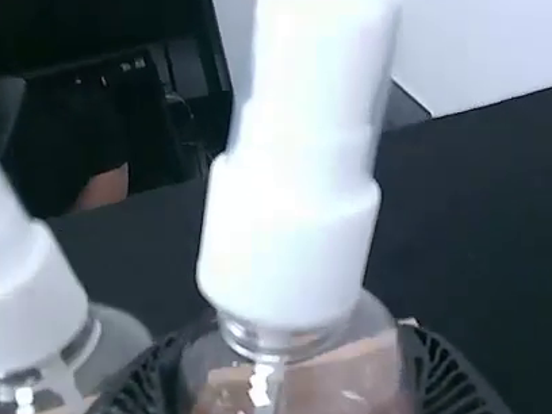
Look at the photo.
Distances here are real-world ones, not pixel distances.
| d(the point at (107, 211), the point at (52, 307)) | 21 cm |
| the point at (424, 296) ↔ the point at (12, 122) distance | 59 cm |
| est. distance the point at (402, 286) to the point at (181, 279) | 9 cm |
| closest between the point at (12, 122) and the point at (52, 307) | the point at (52, 307) |
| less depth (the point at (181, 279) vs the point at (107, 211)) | the point at (181, 279) |
